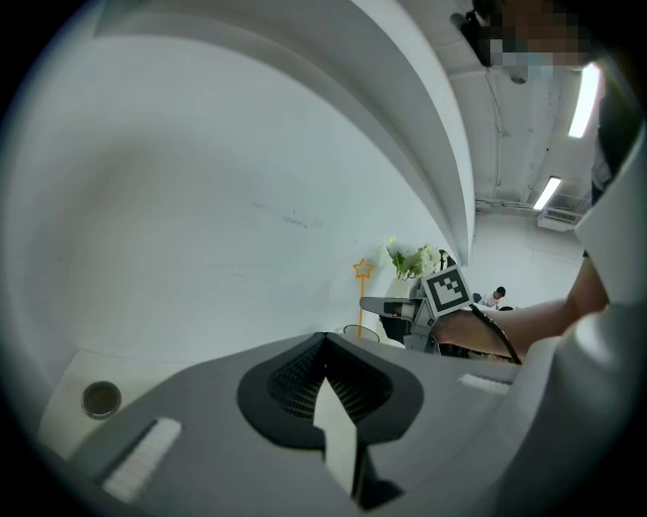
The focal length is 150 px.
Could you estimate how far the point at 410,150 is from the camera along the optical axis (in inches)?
19.23

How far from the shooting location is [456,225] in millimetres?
1097

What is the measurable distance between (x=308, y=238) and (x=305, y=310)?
6.16 inches

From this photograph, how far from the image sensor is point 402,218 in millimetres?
525

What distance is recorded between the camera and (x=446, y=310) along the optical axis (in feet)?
0.569

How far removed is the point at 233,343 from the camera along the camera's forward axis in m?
0.233

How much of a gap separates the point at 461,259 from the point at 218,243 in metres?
3.788

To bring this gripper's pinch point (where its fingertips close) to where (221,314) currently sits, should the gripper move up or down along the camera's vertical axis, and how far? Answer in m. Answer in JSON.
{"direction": "down", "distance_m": 0.041}

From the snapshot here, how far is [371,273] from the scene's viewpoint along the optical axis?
0.453m

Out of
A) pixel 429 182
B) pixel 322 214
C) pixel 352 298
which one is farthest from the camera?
pixel 429 182

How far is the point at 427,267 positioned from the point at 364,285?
182 mm

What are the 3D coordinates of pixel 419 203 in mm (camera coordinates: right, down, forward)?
(436, -248, 607)

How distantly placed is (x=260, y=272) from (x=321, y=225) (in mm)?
151

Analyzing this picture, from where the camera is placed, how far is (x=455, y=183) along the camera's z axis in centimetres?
57.3

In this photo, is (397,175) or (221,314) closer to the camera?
(221,314)

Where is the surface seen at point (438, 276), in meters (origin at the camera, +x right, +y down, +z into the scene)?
(0.171, 0.028, 0.195)

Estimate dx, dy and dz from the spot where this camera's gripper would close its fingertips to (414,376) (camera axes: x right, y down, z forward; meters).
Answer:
(0.033, 0.000, -0.058)

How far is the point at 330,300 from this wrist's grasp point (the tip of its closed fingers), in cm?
25.9

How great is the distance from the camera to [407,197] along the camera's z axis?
0.527 metres

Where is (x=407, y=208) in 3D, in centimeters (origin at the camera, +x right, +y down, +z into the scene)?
(33.2, -19.4, 54.0)

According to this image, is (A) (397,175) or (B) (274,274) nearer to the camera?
(B) (274,274)

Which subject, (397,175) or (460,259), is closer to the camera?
(397,175)

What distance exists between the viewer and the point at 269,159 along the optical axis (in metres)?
0.219

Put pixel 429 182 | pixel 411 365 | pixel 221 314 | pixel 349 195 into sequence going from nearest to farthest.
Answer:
1. pixel 411 365
2. pixel 221 314
3. pixel 349 195
4. pixel 429 182

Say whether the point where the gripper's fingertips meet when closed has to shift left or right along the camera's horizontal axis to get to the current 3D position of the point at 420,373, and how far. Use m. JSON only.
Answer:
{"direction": "right", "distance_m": 0.037}

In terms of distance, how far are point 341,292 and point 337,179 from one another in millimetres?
271

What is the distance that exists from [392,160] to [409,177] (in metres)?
0.148
